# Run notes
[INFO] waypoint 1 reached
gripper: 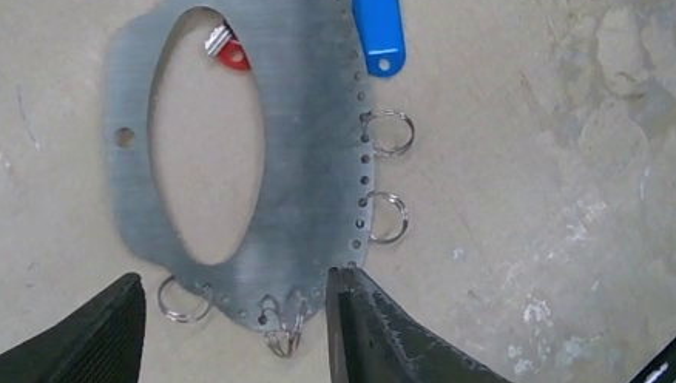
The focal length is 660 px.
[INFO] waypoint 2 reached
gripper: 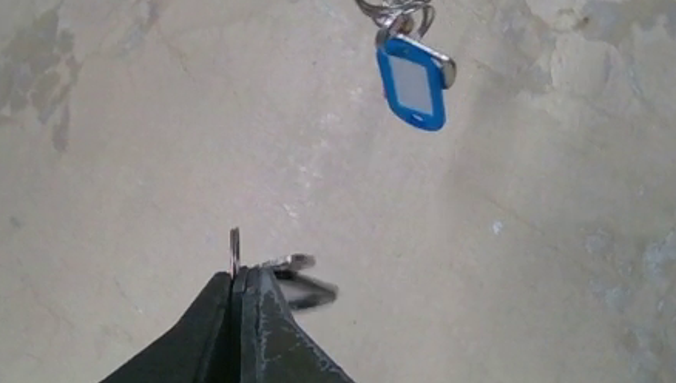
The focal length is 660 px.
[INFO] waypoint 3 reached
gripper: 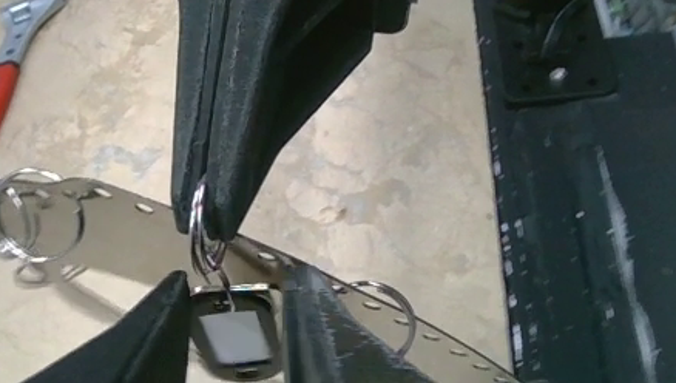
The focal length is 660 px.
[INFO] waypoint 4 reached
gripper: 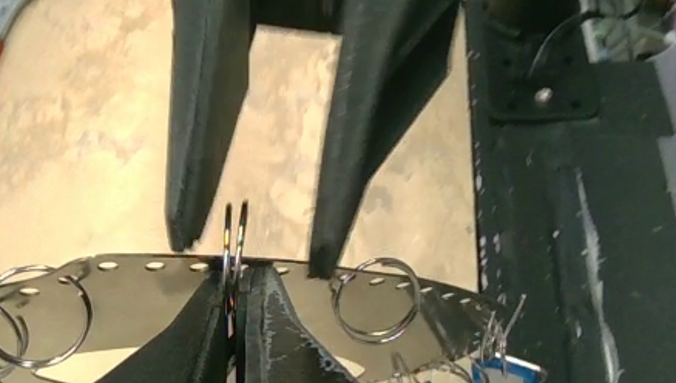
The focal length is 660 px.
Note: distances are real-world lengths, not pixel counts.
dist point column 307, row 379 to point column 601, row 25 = 469 mm
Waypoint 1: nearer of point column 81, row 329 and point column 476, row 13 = Point column 81, row 329
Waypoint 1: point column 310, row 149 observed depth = 298 mm
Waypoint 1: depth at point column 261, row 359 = 290 mm
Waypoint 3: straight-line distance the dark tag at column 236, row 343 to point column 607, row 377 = 253 mm
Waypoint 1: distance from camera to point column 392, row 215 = 306 mm
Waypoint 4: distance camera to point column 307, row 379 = 91 mm
